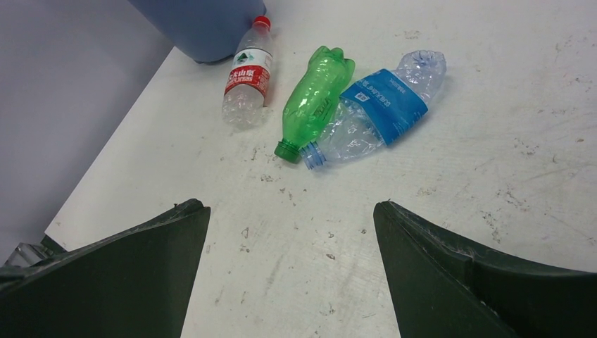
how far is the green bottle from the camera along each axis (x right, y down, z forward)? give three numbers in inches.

0.7, -2.9, 15.2

